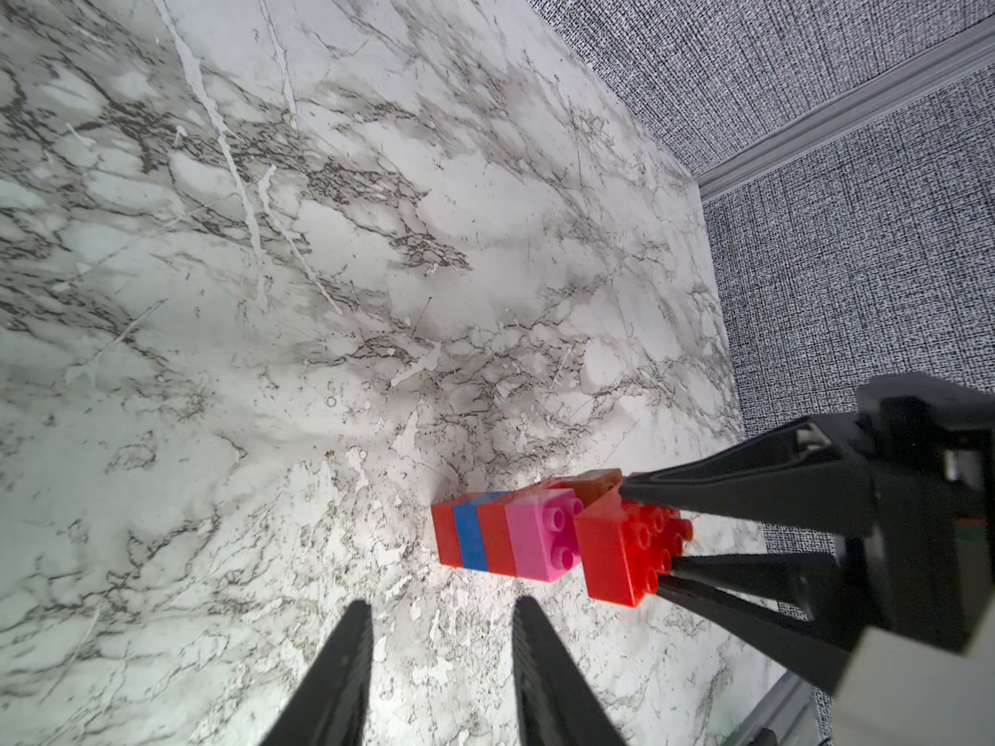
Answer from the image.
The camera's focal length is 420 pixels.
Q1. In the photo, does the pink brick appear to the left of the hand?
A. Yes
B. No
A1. B.

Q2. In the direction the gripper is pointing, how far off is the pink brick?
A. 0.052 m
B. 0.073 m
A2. B.

